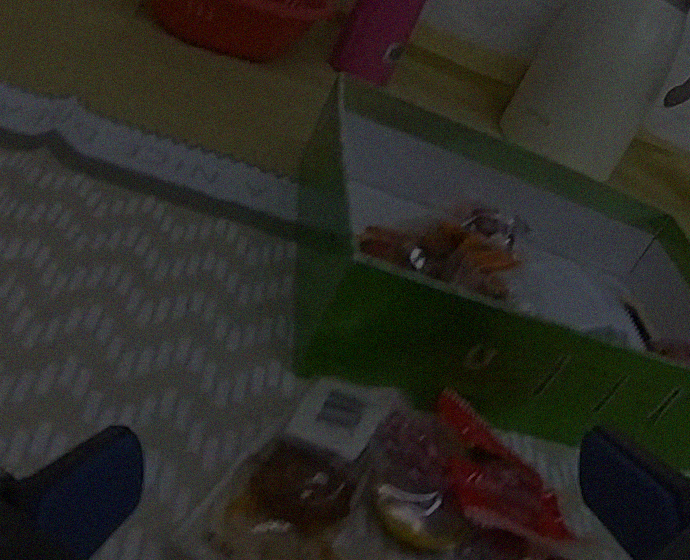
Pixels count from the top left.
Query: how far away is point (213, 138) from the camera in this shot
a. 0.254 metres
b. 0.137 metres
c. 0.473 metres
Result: c. 0.473 metres
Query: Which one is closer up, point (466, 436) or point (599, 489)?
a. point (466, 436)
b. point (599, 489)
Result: b. point (599, 489)
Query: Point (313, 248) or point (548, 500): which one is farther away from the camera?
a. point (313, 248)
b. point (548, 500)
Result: a. point (313, 248)
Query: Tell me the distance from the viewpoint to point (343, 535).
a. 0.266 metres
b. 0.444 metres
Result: a. 0.266 metres
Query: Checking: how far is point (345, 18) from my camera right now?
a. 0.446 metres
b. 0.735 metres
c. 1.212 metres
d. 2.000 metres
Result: b. 0.735 metres
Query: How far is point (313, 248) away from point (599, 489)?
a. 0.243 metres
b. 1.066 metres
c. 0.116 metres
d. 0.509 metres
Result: a. 0.243 metres
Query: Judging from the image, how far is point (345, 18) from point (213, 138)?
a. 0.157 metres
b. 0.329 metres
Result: b. 0.329 metres
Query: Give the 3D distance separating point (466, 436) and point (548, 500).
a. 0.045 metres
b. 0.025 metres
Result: a. 0.045 metres
